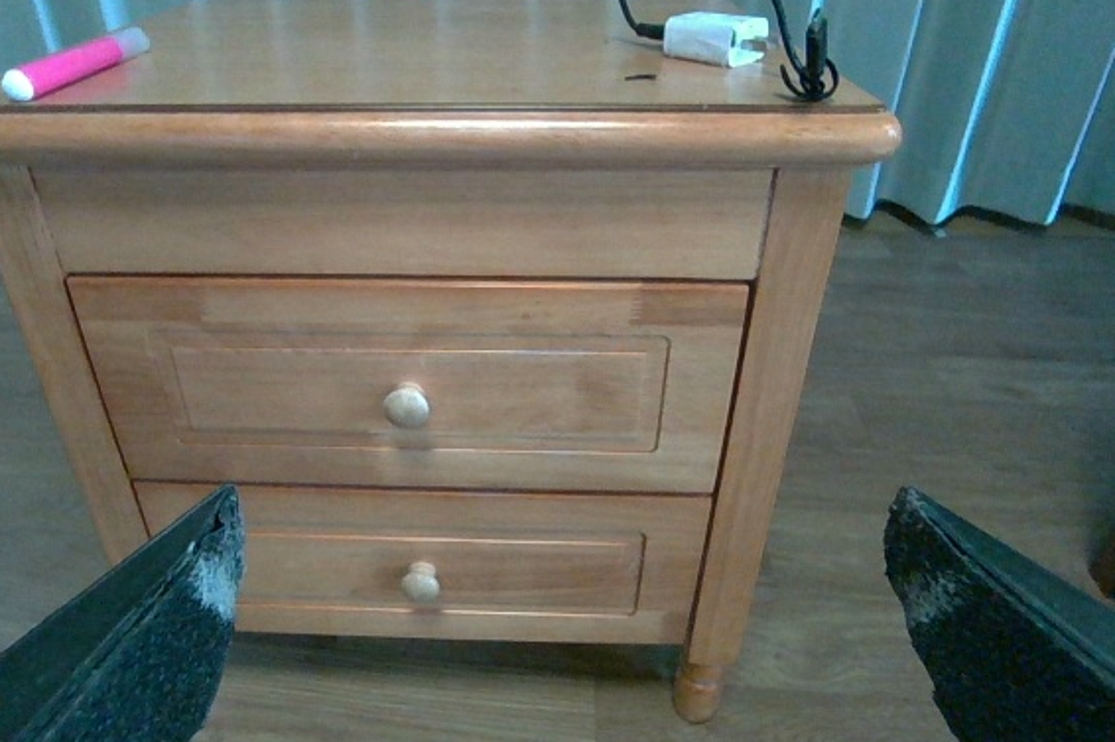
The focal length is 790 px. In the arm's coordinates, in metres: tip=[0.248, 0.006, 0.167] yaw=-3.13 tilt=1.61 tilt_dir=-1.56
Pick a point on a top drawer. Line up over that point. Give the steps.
Top drawer: pixel (410, 386)
Spot straight below the gripper: below the image
Gap right in the image ≈ -0.058 m
Gap up in the image ≈ 0.304 m
Image right, in the arm's axes = (cos(yaw), sin(yaw)) = (cos(-3.13), sin(-3.13)) = (-1.000, -0.012)
Image up, in the arm's axes = (-sin(yaw), cos(yaw)) = (0.012, -1.000)
Move = gap right × image right + gap up × image up = -0.058 × (-1.000, -0.012) + 0.304 × (0.012, -1.000) = (0.062, -0.303) m
New position = tip + move = (0.248, 0.006) + (0.062, -0.303) = (0.310, -0.297) m
Length of the move = √(0.062² + (-0.303)²) = 0.309 m
Lined up already (within 0.02 m)? 0.309 ≥ 0.02, so no
